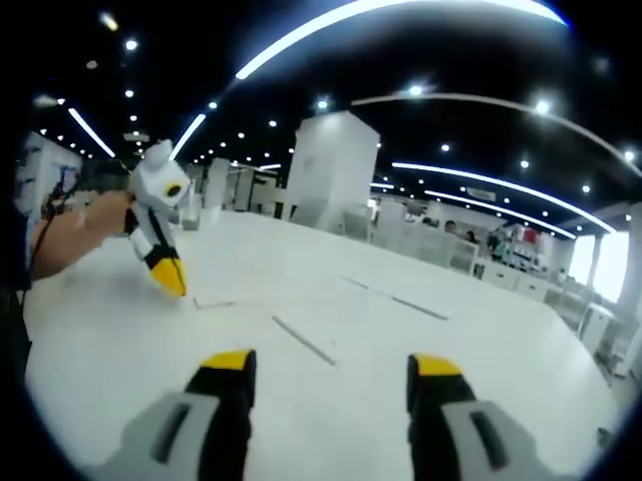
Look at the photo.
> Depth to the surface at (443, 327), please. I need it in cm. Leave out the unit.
27.1
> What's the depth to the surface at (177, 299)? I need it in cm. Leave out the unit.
21.6
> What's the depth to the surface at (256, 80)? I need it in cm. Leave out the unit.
199.3
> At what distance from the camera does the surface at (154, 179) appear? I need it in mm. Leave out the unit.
136
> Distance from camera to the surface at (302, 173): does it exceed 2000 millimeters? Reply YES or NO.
YES
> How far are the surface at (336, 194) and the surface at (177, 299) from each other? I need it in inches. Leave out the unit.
100.9
